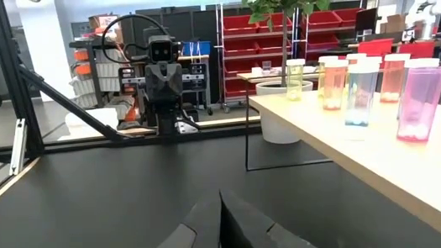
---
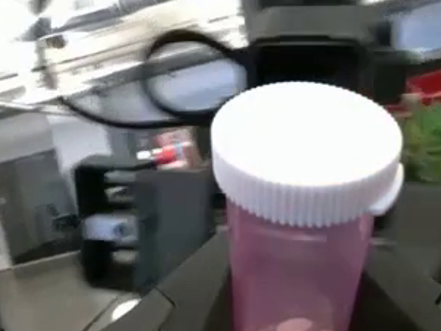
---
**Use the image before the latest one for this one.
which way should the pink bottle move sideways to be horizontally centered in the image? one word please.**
left

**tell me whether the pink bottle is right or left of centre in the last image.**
right

